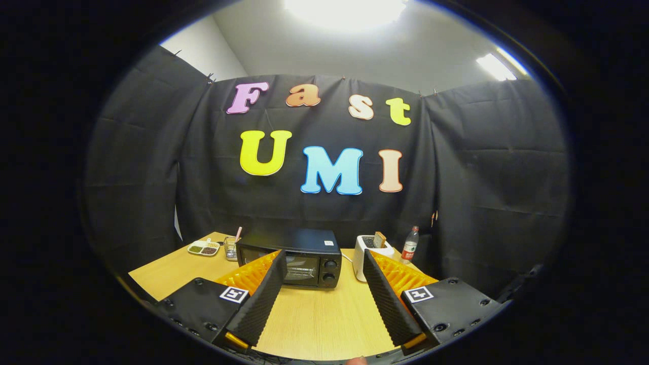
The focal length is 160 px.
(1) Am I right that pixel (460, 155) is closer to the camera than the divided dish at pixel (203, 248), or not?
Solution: No
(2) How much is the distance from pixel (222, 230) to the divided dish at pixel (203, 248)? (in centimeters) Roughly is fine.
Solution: Close to 36 cm.
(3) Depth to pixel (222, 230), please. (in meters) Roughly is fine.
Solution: Pixel (222, 230) sits about 0.88 m away.
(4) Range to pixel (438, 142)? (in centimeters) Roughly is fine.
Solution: About 90 cm.
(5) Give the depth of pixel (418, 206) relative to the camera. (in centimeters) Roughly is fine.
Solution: Maybe 98 cm.
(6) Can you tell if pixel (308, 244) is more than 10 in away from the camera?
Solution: Yes
